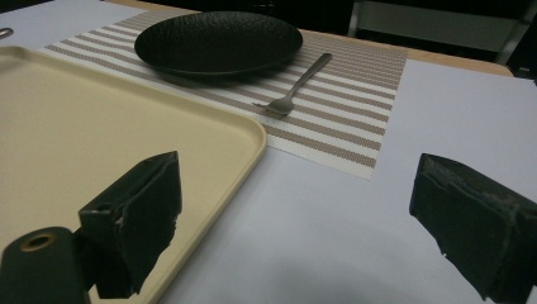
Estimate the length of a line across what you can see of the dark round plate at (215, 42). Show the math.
Physical span ~ 20.2 cm
Edges: (136, 48), (301, 38)
Span in the image = sqrt((301 - 136)**2 + (48 - 38)**2) = 165 px
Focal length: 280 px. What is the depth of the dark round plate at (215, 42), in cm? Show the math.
Depth = focal length * physical span / span in the image = 280 * 20.2 / 165 = 34.3 cm
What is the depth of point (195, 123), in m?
0.248
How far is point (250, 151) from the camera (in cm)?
22.2
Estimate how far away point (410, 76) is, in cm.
33.1
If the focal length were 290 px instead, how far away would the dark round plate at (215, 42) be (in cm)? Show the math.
Depth = focal length * physical span / span in the image = 290 * 20.2 / 165 = 35.5 cm
